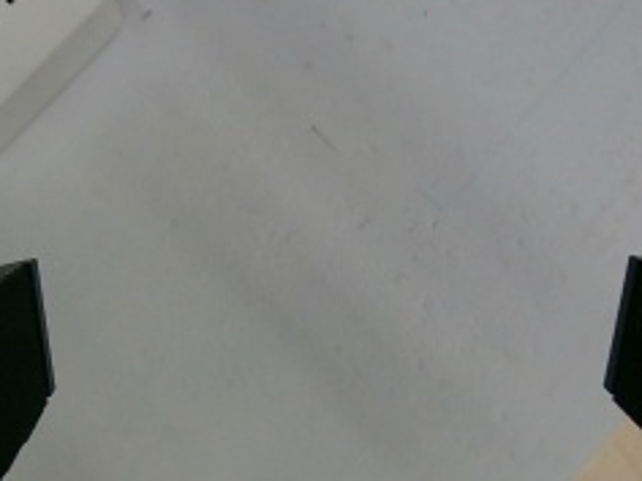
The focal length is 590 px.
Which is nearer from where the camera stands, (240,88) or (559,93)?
(240,88)

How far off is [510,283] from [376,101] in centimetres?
9.7

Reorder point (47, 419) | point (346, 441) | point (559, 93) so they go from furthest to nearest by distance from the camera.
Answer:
point (559, 93) → point (346, 441) → point (47, 419)

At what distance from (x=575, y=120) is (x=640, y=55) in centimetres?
4.3

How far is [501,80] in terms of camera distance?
265 mm

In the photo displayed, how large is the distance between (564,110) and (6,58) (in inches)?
8.99

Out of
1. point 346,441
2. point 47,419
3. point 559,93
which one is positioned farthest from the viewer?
point 559,93

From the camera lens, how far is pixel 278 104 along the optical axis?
0.247m

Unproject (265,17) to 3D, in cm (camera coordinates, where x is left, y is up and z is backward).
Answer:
(2.4, 9.4, -24.7)

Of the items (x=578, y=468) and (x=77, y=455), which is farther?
(x=578, y=468)

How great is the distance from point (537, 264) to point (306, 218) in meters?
0.103

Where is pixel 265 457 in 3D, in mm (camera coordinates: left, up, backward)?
(23, -89, -241)

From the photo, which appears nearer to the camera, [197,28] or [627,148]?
[197,28]

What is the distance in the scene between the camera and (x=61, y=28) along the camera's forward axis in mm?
205

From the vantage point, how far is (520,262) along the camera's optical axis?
26.4 centimetres

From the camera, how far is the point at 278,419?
24.2 centimetres

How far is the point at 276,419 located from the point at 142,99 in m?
0.143

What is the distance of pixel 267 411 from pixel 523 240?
0.431 feet

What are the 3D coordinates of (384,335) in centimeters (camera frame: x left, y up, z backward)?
(-2.6, -4.0, -25.1)

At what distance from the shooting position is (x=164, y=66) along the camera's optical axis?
0.785 feet

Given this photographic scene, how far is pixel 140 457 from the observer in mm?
232

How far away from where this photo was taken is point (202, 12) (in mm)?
243

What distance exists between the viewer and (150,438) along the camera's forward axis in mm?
233
